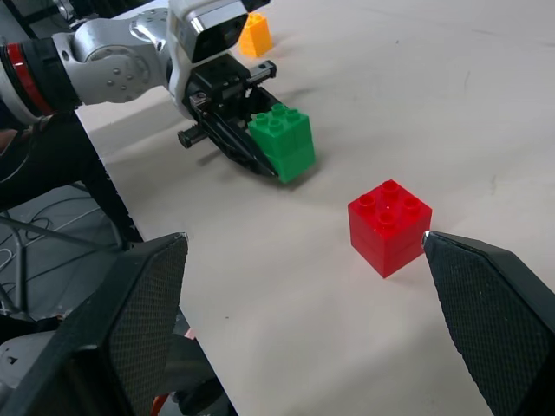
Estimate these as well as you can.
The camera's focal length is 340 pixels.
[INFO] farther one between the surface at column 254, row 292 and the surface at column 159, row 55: the surface at column 159, row 55
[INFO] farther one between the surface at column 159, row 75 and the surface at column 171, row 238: the surface at column 159, row 75
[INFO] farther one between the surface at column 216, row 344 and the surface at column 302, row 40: the surface at column 302, row 40
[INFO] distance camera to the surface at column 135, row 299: 65 mm
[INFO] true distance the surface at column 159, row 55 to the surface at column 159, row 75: 19 mm
